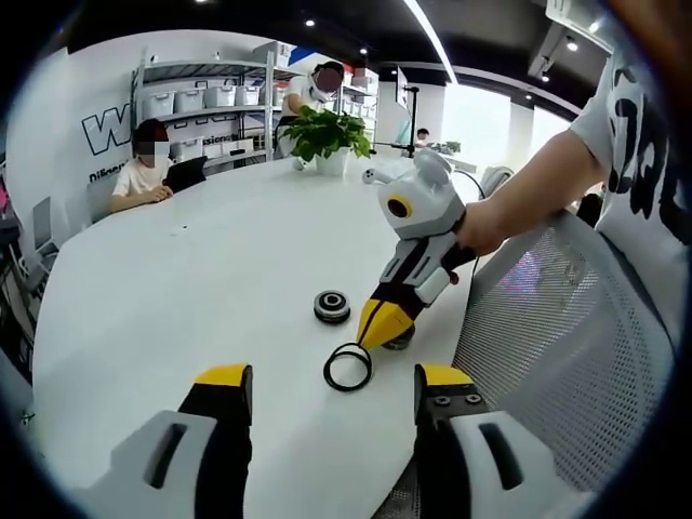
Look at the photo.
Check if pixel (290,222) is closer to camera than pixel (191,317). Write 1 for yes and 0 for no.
0

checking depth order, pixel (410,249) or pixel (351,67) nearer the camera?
Pixel (410,249)

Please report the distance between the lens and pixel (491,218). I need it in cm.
~21.4 centimetres

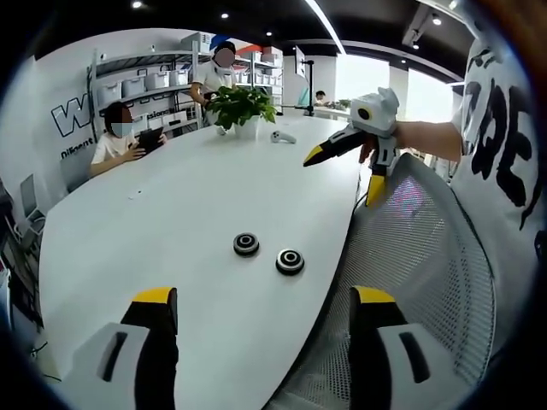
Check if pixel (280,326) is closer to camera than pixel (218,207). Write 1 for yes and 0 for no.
1

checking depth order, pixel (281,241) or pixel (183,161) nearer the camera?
Pixel (281,241)

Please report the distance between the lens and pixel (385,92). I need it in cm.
~20.0 centimetres

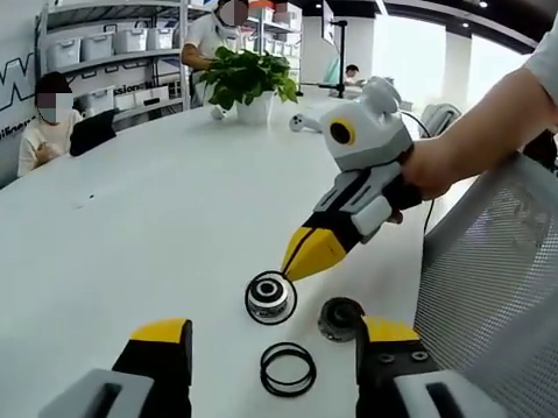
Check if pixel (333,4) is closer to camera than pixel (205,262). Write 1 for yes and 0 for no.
0

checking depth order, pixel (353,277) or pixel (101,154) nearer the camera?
Pixel (353,277)

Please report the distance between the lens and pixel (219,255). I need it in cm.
~29.7 centimetres

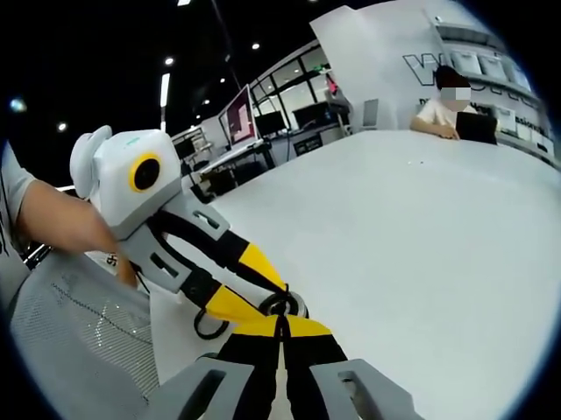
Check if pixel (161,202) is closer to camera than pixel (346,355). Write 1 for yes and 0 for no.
0

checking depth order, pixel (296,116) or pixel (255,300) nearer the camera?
Pixel (255,300)

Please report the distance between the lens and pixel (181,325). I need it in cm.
~16.8 centimetres

